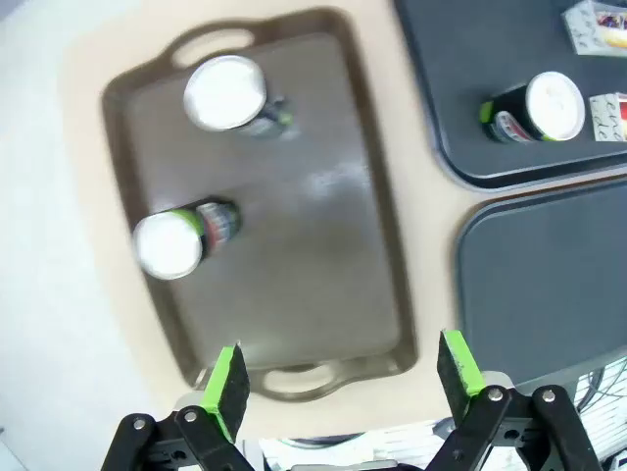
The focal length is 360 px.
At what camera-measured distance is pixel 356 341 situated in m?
0.390

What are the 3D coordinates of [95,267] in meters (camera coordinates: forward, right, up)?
(0.386, -0.260, -0.030)

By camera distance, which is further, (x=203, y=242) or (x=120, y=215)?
(x=120, y=215)

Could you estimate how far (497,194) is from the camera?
1.162 ft

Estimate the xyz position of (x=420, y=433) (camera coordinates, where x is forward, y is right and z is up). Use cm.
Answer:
(59.7, 22.2, -36.8)

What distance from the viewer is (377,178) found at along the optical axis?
1.154ft

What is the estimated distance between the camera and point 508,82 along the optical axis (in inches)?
12.74

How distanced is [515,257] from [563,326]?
0.152 metres

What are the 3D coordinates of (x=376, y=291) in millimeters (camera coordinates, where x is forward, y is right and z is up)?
(379, 77, -53)

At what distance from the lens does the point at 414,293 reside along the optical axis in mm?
380

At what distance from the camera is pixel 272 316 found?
0.380 meters

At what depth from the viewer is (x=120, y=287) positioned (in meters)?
0.382

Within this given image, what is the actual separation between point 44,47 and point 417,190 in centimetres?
49.9

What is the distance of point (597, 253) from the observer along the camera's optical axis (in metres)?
0.374

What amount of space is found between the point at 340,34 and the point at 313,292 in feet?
0.889

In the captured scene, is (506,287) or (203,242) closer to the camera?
(203,242)

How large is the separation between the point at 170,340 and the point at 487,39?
0.503 metres

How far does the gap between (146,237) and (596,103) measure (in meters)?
0.501

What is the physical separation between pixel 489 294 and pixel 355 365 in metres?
0.181

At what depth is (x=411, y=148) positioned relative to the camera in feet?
1.130
